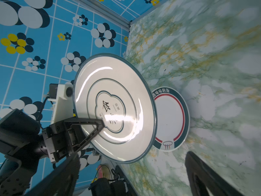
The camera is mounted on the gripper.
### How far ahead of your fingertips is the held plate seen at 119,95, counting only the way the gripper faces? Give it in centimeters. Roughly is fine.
10 cm.

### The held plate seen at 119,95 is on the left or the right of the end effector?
Left, as far as I can tell.

